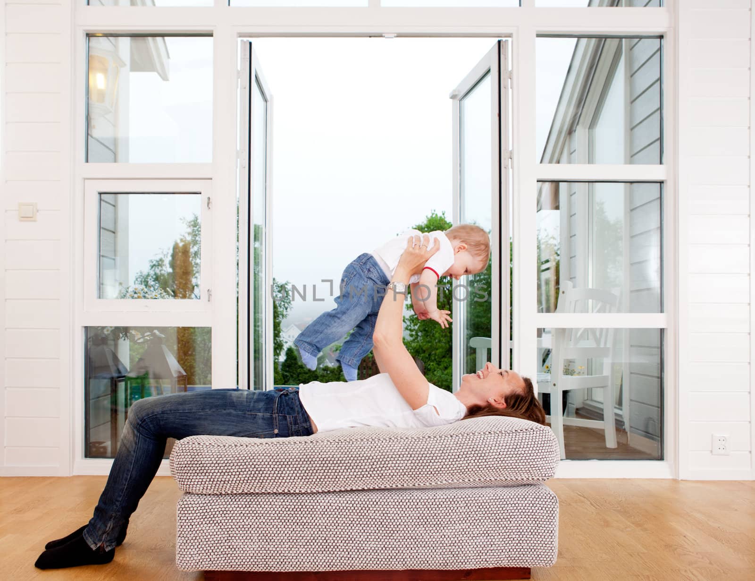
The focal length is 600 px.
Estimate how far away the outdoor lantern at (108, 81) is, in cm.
314.8
